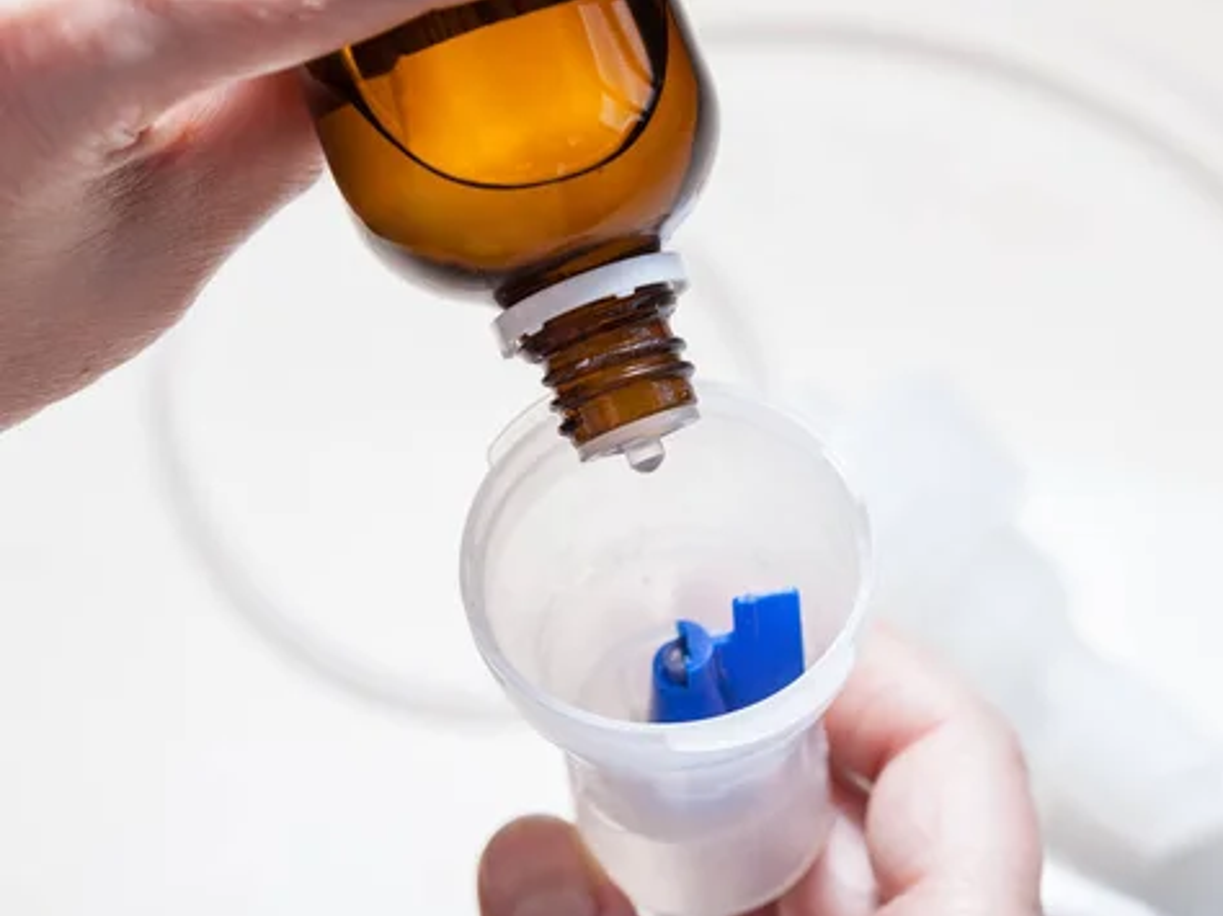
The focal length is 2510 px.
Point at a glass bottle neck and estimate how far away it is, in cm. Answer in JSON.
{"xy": [617, 372], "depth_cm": 24.9}
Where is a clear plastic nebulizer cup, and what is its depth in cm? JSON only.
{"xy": [633, 597], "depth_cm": 29.6}
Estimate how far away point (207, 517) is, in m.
0.410
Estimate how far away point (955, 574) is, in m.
0.349
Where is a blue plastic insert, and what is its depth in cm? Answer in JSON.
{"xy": [728, 661], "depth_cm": 27.6}
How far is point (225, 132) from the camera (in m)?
0.266
